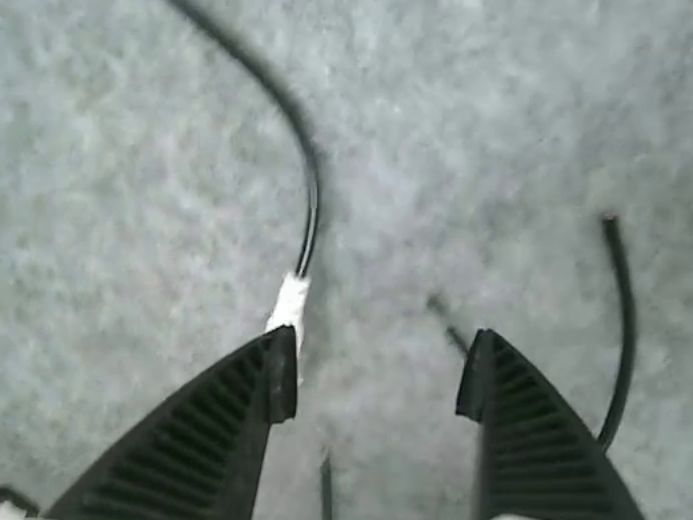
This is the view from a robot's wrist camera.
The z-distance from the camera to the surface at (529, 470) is 92 millimetres.
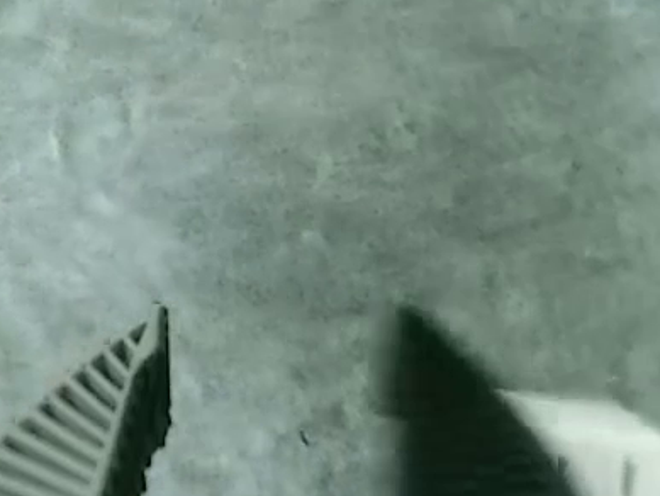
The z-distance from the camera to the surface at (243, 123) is 131 millimetres.
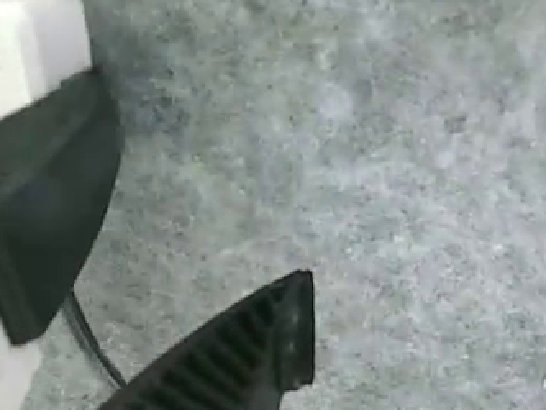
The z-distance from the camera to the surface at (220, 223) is 189 millimetres.
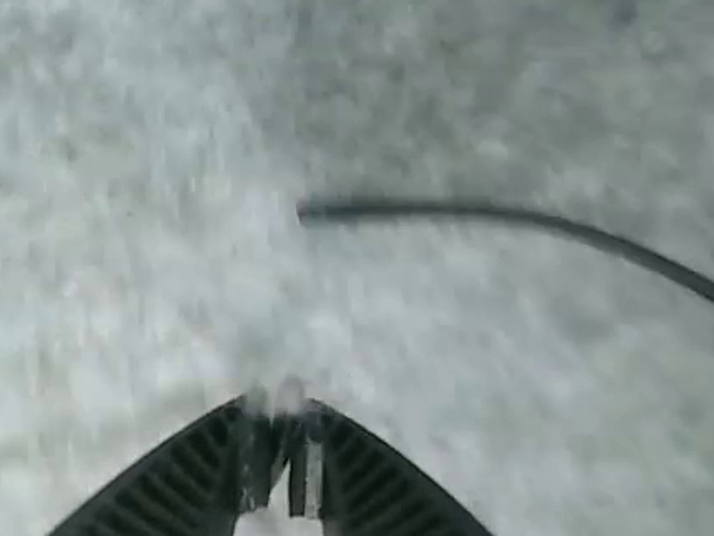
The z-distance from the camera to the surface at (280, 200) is 157 millimetres.
